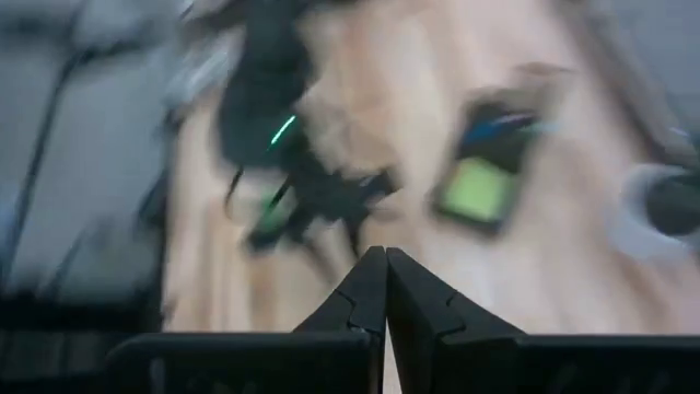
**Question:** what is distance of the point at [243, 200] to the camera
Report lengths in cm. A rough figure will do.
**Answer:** 59 cm

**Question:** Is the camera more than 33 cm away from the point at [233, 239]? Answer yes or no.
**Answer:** yes

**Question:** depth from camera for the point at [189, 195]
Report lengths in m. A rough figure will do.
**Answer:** 0.62 m

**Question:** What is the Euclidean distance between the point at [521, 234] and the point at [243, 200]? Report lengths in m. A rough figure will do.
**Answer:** 0.43 m

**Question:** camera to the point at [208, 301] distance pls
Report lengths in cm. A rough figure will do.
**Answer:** 53 cm

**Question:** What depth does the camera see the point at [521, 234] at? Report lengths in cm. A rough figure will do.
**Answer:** 48 cm

